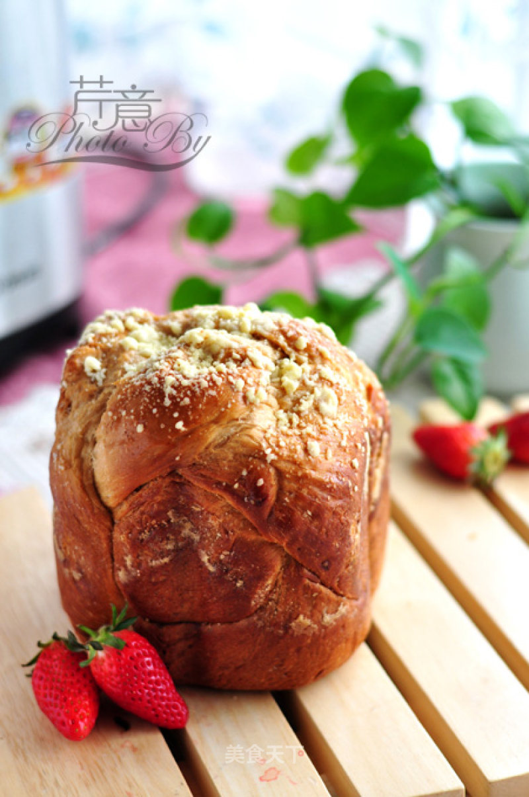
the strawberry at column 133, row 672 max extent (inches) = 2
the bread loaf est. width (inches) = 5
distance camera to the strawberry at column 133, row 672 (inches) = 22
the bread loaf at column 222, row 489 / the strawberry at column 133, row 672 distance (inches) = 3
